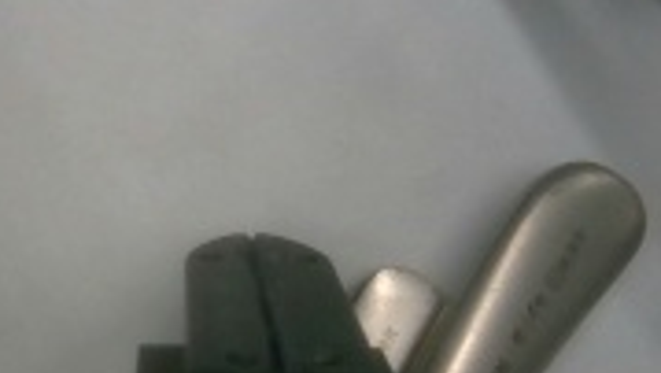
how far away is the point at (208, 278) from the camera in this shot
a. 8.6 cm b. 4.7 cm c. 2.6 cm

a.

camera-to-point at (315, 75) minus camera-to-point at (408, 326)?

2.5 cm

Find the depth of the point at (422, 204).
a. 12.0 cm b. 8.5 cm

a.

please estimate depth for the point at (629, 371)
a. 3.5 cm b. 6.5 cm c. 12.1 cm d. 1.9 cm

c.

Judging from the image, how far is the point at (422, 204) from the point at (208, 278)?
a. 2.6 cm b. 4.3 cm

b.

the depth at the point at (378, 197)?
a. 19.1 cm b. 11.9 cm c. 30.9 cm d. 49.8 cm

b.

